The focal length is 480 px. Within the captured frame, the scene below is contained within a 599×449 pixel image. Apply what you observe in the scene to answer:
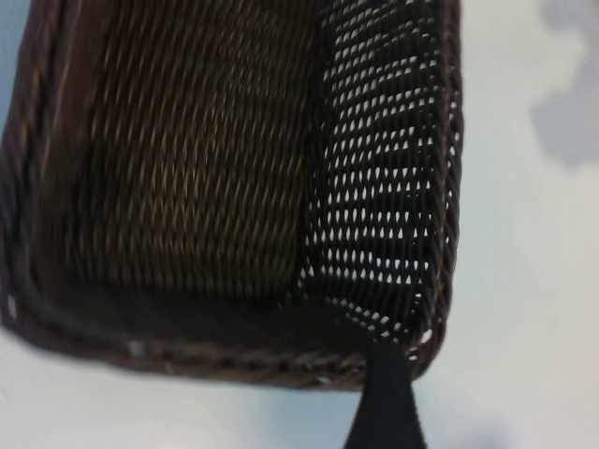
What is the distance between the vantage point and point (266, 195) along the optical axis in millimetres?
244

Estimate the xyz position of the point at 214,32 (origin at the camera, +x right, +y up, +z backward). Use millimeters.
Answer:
(-44, 87, -234)

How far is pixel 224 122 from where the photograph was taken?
235 millimetres

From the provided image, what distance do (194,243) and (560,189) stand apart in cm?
32.7

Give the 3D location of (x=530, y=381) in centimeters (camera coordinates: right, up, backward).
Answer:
(17.3, -13.0, -37.5)

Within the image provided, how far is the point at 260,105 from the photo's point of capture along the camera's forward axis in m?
0.244

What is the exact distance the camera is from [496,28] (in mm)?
398

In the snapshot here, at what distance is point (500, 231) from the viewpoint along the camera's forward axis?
14.77 inches

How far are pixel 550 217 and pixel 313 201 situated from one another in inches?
9.91

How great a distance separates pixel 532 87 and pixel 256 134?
0.280 metres

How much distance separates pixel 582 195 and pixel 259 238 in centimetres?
31.8

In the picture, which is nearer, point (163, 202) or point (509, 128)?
point (163, 202)

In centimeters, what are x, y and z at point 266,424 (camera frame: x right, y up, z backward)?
(-2.0, -10.8, -24.8)

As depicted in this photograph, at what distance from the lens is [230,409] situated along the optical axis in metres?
0.240

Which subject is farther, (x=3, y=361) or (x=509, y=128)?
(x=509, y=128)

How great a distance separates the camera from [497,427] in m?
0.351

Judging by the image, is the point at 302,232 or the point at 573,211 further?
the point at 573,211

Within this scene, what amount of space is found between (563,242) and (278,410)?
288 mm

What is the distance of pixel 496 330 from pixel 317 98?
22.8cm

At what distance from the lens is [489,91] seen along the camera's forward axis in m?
0.384

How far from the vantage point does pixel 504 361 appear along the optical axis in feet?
1.193
